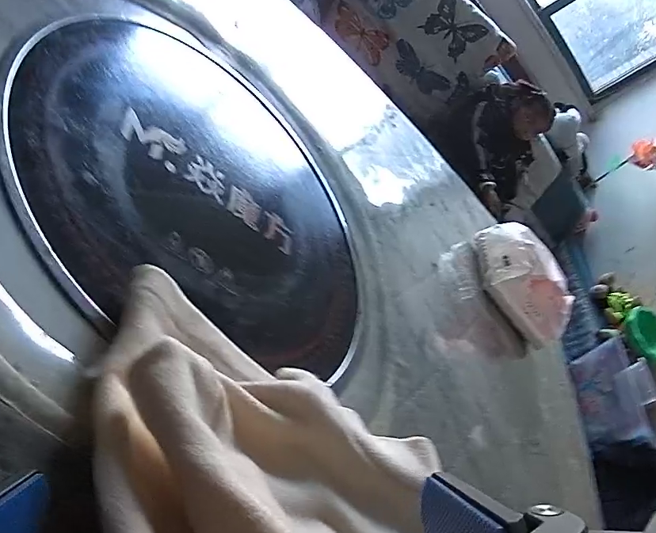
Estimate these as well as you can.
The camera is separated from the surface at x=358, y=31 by 5.8 ft.
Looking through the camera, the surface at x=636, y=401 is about 6.4 ft away.
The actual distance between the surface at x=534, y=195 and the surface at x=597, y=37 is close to 4.3 ft.
